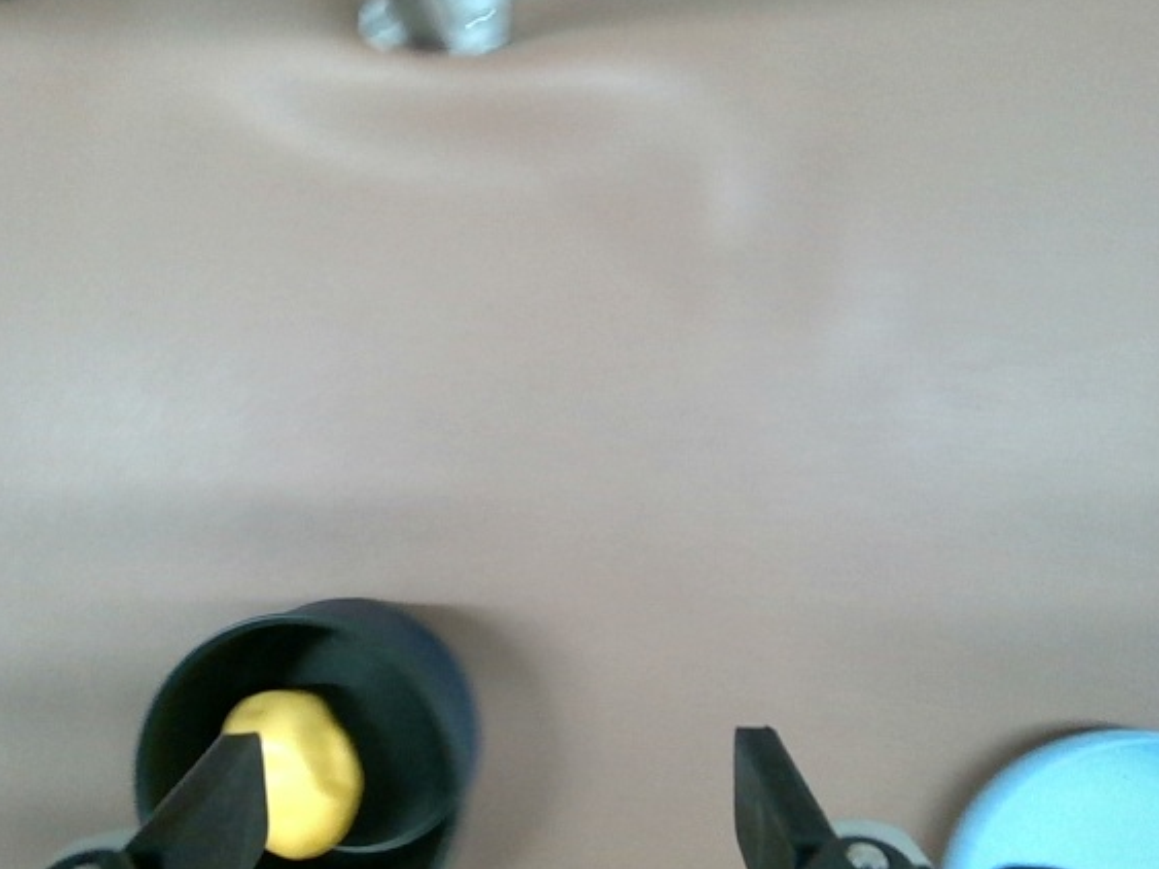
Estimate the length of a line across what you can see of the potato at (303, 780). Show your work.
Real span ~ 9.4 cm
Edge pixels: (270, 690), (329, 848)
Apparent span = sqrt((329 - 270)**2 + (848 - 690)**2) = 169 px
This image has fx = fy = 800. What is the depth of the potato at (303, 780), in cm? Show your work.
Depth = focal length * real span / apparent span = 800 * 9.4 / 169 = 44.5 cm
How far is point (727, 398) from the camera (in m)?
0.466
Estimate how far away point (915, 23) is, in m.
0.458
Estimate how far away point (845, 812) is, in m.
0.455
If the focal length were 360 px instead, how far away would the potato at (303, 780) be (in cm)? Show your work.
Depth = focal length * real span / apparent span = 360 * 9.4 / 169 = 20.0 cm
